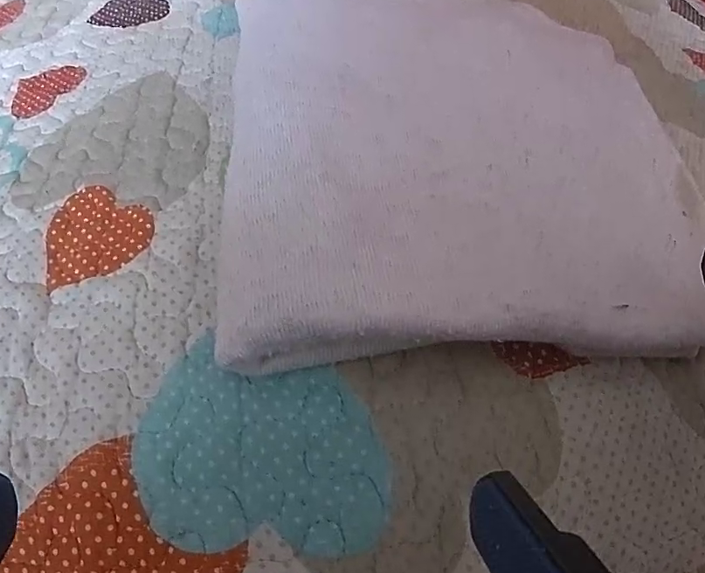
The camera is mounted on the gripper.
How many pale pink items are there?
There is one pale pink item.

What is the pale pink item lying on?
A quilted cover with a heart pattern

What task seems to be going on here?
The gripper seems to be folding or handling a piece of cloth.

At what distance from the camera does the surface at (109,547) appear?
14.5 cm

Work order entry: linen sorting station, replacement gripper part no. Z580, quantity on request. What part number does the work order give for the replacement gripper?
The part number given is Z580.

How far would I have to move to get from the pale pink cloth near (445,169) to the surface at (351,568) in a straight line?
14.7 cm

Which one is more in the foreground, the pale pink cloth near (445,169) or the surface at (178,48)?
the pale pink cloth near (445,169)

